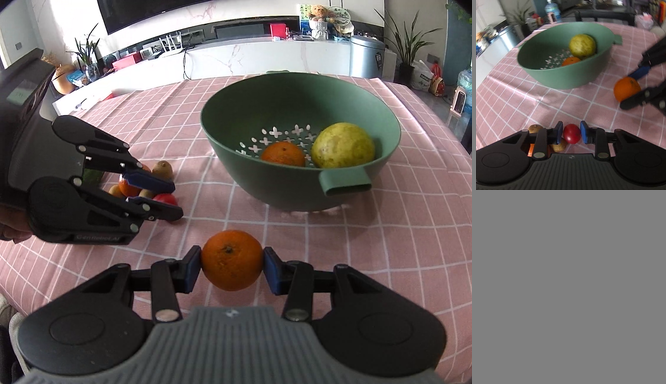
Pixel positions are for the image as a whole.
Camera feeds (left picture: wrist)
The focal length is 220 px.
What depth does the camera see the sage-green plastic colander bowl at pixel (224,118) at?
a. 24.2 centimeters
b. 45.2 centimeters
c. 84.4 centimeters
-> a
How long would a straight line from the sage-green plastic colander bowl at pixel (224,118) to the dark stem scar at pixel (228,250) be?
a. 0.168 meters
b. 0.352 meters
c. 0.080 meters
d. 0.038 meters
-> a
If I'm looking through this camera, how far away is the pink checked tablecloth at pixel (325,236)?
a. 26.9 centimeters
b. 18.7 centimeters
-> b
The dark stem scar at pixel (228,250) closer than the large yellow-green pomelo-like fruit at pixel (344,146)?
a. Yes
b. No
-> a
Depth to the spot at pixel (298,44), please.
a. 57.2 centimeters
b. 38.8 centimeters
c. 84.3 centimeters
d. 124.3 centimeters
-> d
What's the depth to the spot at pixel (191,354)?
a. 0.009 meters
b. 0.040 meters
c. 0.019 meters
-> b
